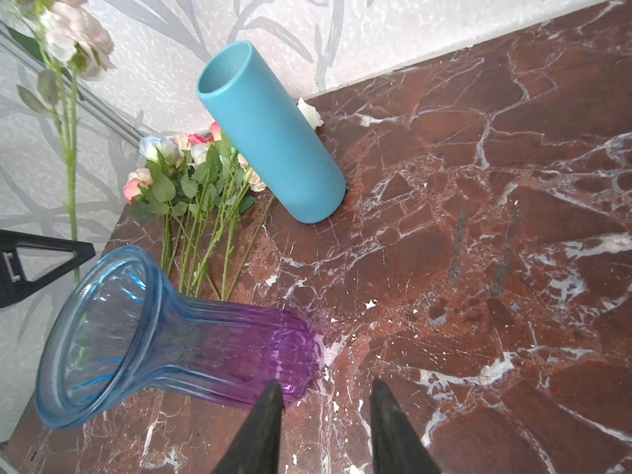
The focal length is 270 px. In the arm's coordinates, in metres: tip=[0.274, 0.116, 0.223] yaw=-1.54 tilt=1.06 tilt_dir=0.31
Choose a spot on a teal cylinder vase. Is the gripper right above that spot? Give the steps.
Teal cylinder vase: at (246, 99)
Spot straight below the gripper: (416, 398)
Offset right in the image ≈ -0.081 m
Offset up in the image ≈ 0.228 m
Image right, in the arm's axes = (cos(yaw), sin(yaw)) = (cos(-1.54), sin(-1.54)) = (0.031, -1.000)
Image up, in the arm's axes = (-sin(yaw), cos(yaw)) = (1.000, 0.031)
Move = offset right × image right + offset up × image up = -0.081 × (0.031, -1.000) + 0.228 × (1.000, 0.031) = (0.225, 0.088) m
Goal = tip + move = (0.274, 0.116) + (0.225, 0.088) = (0.499, 0.204) m
Distance to move = √(0.225² + 0.088²) = 0.242 m
Lined up (within 0.02 m)? 0.242 ≥ 0.02, so no
